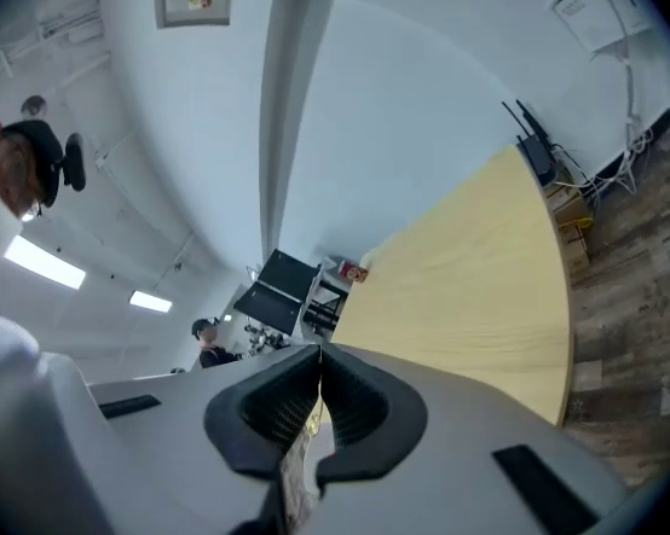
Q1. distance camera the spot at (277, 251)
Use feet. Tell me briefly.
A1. It's about 5.4 feet away.

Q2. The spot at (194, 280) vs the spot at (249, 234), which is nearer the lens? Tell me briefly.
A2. That would be the spot at (249, 234).

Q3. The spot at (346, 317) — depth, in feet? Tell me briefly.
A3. I'd estimate 2.0 feet.

